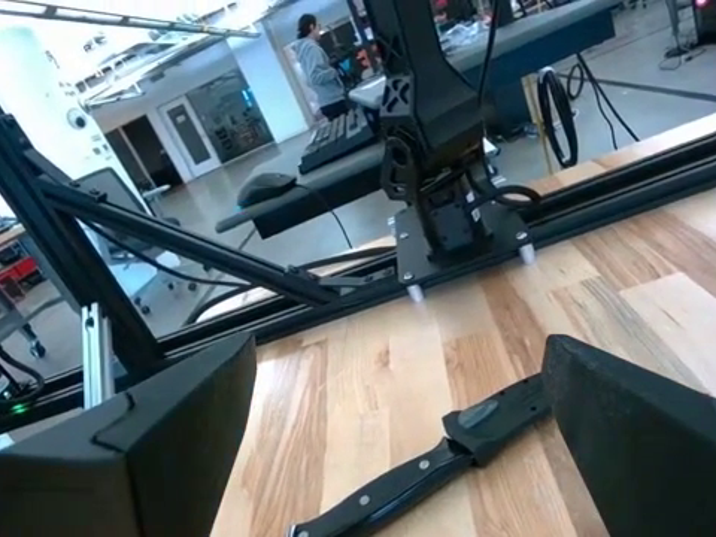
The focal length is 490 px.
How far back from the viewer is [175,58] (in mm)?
4445

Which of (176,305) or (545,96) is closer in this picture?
(545,96)

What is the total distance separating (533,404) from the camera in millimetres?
269

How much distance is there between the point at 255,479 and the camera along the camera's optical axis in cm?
32.5

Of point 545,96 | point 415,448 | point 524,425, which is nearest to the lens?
point 524,425

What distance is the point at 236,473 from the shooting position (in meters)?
0.340

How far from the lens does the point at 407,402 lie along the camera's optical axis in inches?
13.09

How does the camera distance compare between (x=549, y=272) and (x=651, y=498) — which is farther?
(x=549, y=272)

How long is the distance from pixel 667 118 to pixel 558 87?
7.106 ft

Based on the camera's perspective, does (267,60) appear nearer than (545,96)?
No

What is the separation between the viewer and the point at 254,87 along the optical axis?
4.608m

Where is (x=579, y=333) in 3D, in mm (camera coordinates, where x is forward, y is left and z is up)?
(323, -147, -43)

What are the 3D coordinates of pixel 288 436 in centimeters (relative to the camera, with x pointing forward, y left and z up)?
(35.2, 5.1, -12.2)

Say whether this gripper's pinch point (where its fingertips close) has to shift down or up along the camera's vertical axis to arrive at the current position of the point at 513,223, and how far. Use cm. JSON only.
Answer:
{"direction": "up", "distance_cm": 6.1}

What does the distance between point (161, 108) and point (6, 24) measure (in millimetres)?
1290

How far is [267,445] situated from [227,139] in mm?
4712

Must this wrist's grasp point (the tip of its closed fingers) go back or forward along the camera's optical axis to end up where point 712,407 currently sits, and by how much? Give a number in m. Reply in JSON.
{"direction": "back", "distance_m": 0.039}

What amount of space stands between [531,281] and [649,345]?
12.2 cm

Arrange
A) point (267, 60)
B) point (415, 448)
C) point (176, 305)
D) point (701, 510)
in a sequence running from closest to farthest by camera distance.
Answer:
point (701, 510) → point (415, 448) → point (176, 305) → point (267, 60)

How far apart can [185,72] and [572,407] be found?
199.10 inches

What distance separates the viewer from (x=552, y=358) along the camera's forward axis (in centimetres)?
10.4

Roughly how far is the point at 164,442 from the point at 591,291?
351 mm

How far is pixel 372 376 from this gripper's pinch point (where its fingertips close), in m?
0.274

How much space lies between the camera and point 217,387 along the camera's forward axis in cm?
8.4

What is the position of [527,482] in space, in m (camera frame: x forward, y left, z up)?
(0.242, -0.085, -0.107)

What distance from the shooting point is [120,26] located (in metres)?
4.284

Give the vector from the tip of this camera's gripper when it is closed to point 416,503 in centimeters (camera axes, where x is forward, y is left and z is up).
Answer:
(14.7, -2.1, -10.6)
